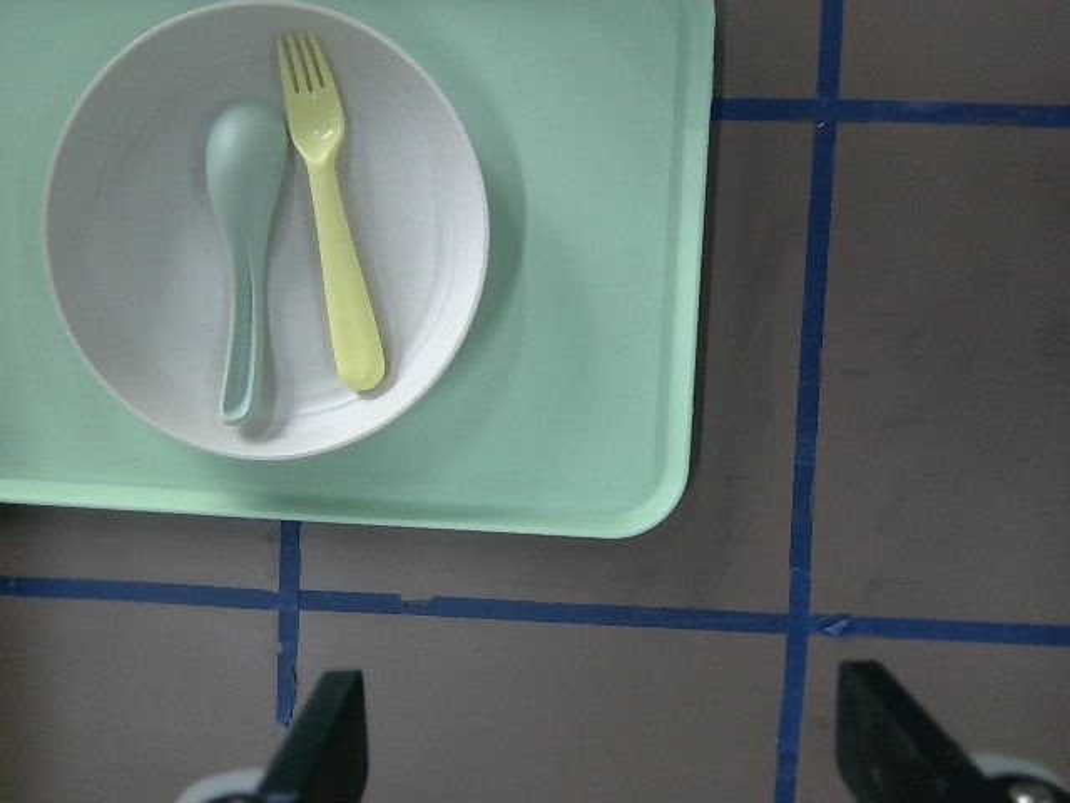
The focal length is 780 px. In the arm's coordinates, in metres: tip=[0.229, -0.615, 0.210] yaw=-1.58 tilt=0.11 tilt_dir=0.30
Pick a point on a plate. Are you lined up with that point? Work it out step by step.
Plate: at (139, 275)
Going straight down, the gripper lands at: (584, 532)
Gap right in the picture: about -0.204 m
Gap up in the picture: about 0.122 m
Picture right, in the arm's axes = (cos(yaw), sin(yaw)) = (cos(-1.58), sin(-1.58)) = (-0.009, -1.000)
Picture up, in the arm's axes = (-sin(yaw), cos(yaw)) = (1.000, -0.009)
Move = gap right * picture right + gap up * picture up = -0.204 * (-0.009, -1.000) + 0.122 * (1.000, -0.009) = (0.124, 0.203) m
Goal = tip + move = (0.229, -0.615) + (0.124, 0.203) = (0.353, -0.412) m
Distance to move = sqrt(0.124^2 + 0.203^2) = 0.238 m
Lined up (within 0.02 m)? 0.238 >= 0.02, so no
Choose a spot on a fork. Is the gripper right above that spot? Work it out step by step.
Fork: at (313, 104)
Going straight down, the gripper lands at: (584, 532)
Gap right in the picture: about -0.118 m
Gap up in the picture: about 0.195 m
Picture right, in the arm's axes = (cos(yaw), sin(yaw)) = (cos(-1.58), sin(-1.58)) = (-0.009, -1.000)
Picture up, in the arm's axes = (-sin(yaw), cos(yaw)) = (1.000, -0.009)
Move = gap right * picture right + gap up * picture up = -0.118 * (-0.009, -1.000) + 0.195 * (1.000, -0.009) = (0.196, 0.116) m
Goal = tip + move = (0.229, -0.615) + (0.196, 0.116) = (0.425, -0.499) m
Distance to move = sqrt(0.196^2 + 0.116^2) = 0.228 m
Lined up (within 0.02 m)? 0.228 >= 0.02, so no
